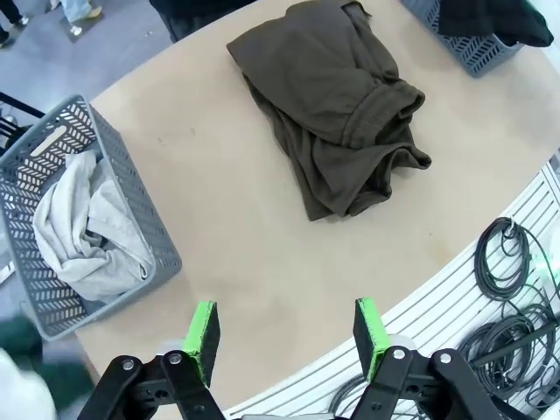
What distance is the spot at (460, 373) from the camera at in centimeters? Format: JSON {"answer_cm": 8.5}
Camera-to-spot at (127, 332) range in centimeters? Format: JSON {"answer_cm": 45.2}
The spot at (164, 28) vs the spot at (196, 132): is the first one nearer the camera? Format: JSON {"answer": false}
What is the distance between the camera and the spot at (42, 98) in centimeters? Format: JSON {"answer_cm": 150.4}
Give the depth of the spot at (50, 61) relative to the camera. Measure in centimeters. Format: JSON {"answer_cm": 154.4}
How far does the camera sit from the spot at (31, 247) in centimeters? Format: JSON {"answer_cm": 39.3}
If you stretched a string from the spot at (460, 373) straight to the spot at (164, 28), how long would it be in centimeters? Format: JSON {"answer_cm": 196.2}
